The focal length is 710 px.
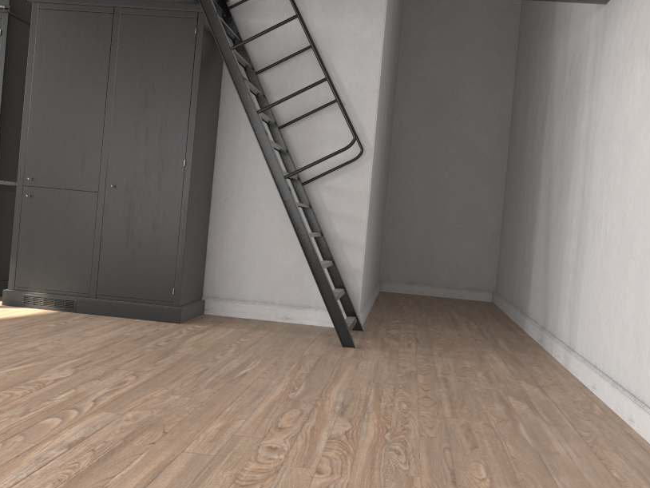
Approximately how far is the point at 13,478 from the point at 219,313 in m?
3.71

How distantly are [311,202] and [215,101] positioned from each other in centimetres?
112

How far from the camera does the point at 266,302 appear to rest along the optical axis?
230 inches

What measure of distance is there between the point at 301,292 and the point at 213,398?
8.45 ft

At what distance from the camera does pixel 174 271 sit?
17.4 feet

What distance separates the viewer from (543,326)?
5.81m

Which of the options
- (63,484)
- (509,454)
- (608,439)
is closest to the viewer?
(63,484)

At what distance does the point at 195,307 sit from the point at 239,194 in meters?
0.99

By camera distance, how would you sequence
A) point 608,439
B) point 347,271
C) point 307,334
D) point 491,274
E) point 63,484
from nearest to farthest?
point 63,484
point 608,439
point 307,334
point 347,271
point 491,274

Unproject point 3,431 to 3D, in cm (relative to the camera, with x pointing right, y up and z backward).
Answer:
(-115, -67, -258)

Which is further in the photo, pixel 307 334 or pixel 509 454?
pixel 307 334

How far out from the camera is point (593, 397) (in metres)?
3.96

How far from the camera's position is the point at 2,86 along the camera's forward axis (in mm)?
5653

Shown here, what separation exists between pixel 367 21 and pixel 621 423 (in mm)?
3677

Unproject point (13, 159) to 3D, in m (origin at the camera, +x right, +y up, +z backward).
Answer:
(-2.58, 0.70, -5.91)

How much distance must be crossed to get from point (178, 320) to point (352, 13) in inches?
110

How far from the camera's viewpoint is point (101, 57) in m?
5.34

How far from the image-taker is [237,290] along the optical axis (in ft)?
19.3

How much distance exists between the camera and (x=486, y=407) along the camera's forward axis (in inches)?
139

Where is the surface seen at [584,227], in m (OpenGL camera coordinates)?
(1.74, 0.11, -4.70)

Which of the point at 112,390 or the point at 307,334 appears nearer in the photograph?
the point at 112,390

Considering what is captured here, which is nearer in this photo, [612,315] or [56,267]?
[612,315]

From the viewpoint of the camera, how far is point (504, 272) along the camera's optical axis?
27.7ft
